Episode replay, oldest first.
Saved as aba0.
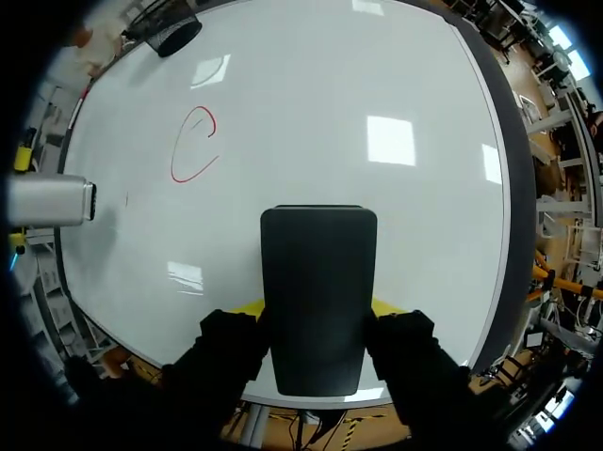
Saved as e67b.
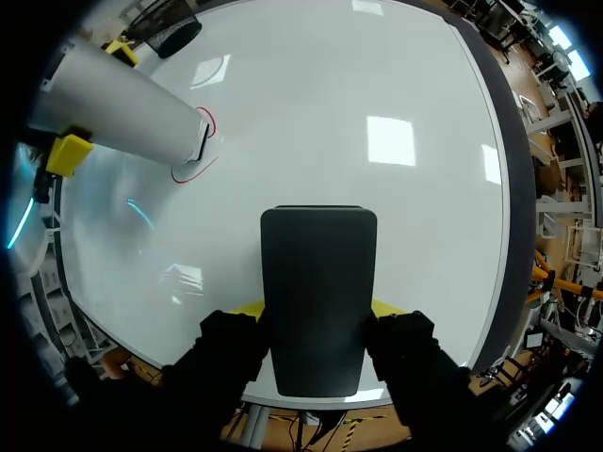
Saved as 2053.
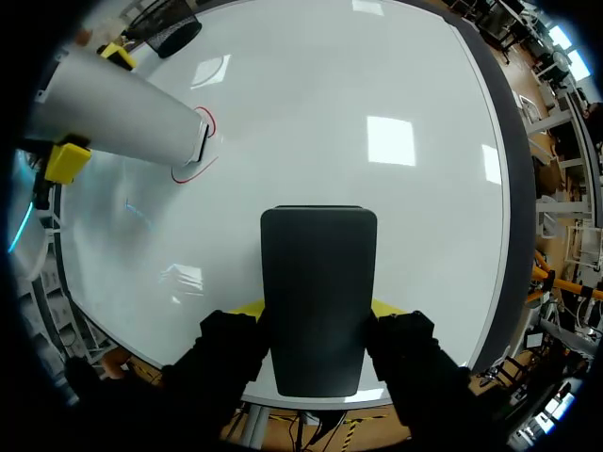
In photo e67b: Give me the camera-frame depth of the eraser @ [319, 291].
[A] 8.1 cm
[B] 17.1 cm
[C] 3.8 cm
A
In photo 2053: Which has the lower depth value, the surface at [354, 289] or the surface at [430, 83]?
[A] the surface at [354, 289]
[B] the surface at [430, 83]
A
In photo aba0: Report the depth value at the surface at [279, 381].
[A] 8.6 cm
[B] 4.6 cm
A
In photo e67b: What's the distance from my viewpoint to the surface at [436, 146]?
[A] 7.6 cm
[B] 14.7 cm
B
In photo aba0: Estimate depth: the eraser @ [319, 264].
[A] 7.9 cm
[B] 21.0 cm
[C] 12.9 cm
A
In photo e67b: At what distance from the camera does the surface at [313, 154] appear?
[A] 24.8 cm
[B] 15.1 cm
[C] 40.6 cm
B
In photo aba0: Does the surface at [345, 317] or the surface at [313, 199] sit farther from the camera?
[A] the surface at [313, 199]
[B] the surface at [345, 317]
A
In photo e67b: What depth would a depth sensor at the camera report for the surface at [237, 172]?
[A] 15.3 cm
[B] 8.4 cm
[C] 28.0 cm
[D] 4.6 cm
A
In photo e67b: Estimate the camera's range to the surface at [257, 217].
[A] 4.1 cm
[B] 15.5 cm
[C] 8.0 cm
B
